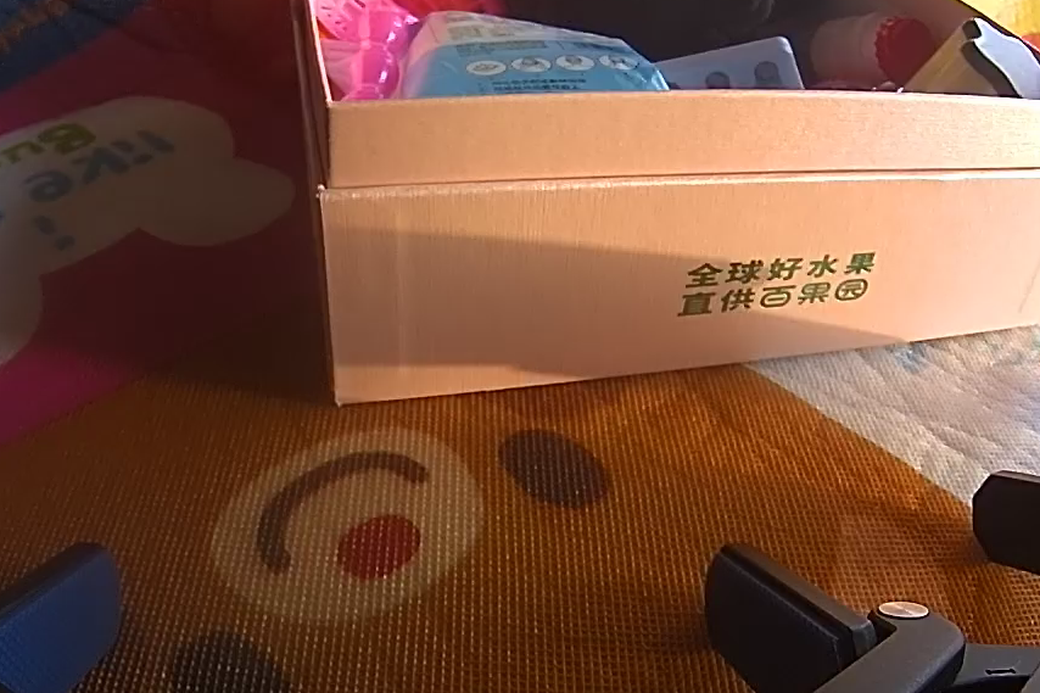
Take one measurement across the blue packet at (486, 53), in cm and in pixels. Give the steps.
Physical size: about 5.7 cm
Endpoints: (403, 56), (631, 49)
Apparent size = sqrt((631 - 403)^2 + (56 - 49)^2) = 228 px
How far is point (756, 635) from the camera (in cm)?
12.3
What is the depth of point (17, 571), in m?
0.157
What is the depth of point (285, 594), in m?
0.156
